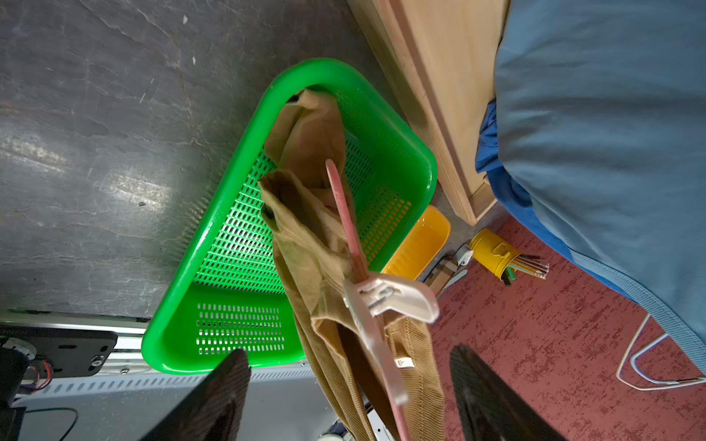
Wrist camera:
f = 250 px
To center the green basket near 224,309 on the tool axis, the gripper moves 19.0 centimetres to the left and 19.6 centimetres down.
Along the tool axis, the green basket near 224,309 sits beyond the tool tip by 21.4 centimetres.
